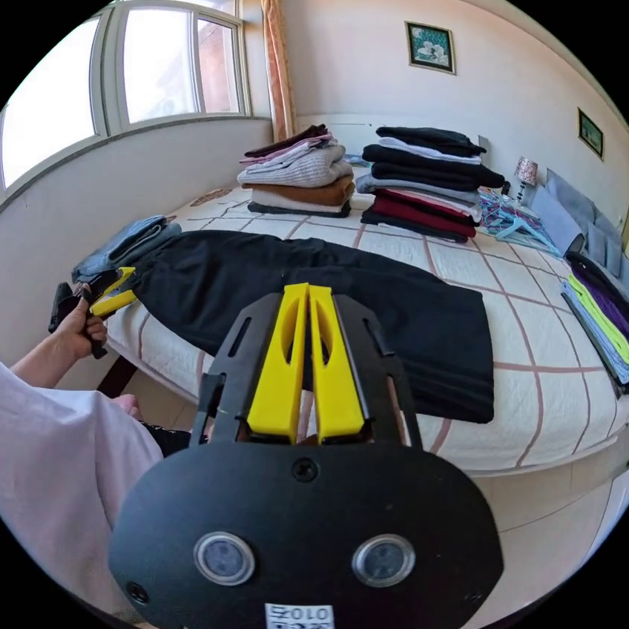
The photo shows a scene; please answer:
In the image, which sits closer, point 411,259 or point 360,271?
point 360,271

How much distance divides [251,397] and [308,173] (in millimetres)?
685

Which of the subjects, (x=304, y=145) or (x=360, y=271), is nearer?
(x=360, y=271)

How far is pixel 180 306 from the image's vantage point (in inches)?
13.41

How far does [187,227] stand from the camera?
72.2 cm

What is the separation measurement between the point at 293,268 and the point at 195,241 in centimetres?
27.1

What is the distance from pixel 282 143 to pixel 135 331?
0.694 meters

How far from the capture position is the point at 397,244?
1.735 feet

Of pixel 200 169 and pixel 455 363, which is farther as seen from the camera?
pixel 200 169

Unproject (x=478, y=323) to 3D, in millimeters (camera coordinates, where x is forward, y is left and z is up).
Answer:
(292, -283, -15)

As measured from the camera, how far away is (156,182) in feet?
2.617

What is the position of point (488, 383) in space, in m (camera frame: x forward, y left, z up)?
(0.227, -0.251, -0.097)

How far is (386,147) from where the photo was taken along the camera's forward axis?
444 millimetres

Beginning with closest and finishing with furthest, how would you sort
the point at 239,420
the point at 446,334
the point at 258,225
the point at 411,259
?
the point at 239,420
the point at 446,334
the point at 411,259
the point at 258,225

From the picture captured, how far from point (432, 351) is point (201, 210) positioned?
1.092 m

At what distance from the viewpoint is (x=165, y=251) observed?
41.9cm

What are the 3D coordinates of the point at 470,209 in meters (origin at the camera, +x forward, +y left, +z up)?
(0.443, -0.440, 0.294)

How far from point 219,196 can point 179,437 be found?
3.967 feet

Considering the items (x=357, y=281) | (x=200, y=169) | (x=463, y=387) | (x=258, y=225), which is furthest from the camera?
(x=200, y=169)

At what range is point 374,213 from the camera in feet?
2.016

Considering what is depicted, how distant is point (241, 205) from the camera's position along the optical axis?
0.821 m

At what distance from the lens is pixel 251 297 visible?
359mm

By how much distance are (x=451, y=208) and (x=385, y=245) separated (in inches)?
9.47
